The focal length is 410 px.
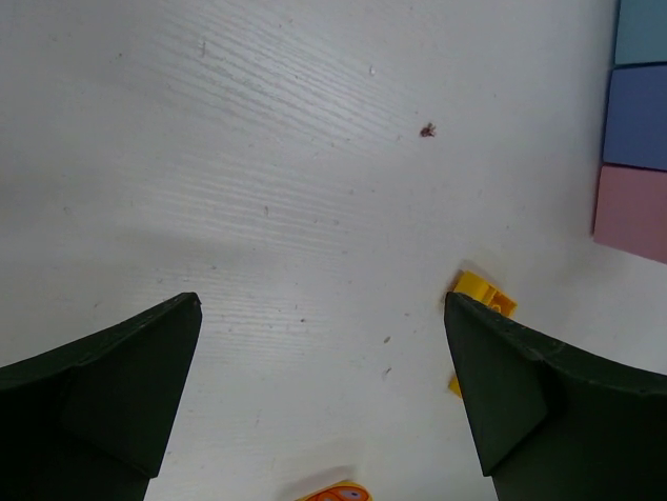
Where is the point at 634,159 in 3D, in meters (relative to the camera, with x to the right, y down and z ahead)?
(0.233, -0.070, 0.315)

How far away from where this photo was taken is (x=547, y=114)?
0.972 feet

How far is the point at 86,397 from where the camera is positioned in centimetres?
8.4

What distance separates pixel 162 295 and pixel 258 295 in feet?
0.17

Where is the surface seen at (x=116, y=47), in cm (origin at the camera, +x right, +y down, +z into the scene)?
(-8.9, -8.3, 16.8)

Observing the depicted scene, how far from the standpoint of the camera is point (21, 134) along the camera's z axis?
0.531ft

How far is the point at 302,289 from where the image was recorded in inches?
9.62

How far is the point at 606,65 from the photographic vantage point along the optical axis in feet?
1.02

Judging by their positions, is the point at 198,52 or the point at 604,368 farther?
the point at 198,52

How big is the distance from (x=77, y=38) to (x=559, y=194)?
1.088 ft

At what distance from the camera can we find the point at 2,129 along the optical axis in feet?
0.52

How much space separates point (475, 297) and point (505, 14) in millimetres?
184

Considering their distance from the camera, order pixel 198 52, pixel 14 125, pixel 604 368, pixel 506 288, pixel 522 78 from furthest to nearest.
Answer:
pixel 506 288
pixel 522 78
pixel 198 52
pixel 14 125
pixel 604 368

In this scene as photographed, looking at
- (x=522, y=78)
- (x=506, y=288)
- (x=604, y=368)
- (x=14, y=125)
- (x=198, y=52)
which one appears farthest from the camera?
(x=506, y=288)

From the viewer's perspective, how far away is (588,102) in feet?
1.03

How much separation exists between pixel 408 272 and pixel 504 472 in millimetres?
185

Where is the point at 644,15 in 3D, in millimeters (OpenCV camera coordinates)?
(214, -162, 283)

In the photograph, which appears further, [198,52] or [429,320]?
[429,320]

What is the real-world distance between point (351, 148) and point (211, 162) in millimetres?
78

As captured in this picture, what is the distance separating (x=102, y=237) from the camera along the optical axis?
0.19m

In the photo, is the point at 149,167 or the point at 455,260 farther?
the point at 455,260

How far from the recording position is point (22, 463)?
0.222 feet

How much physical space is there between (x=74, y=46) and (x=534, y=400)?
0.20 metres
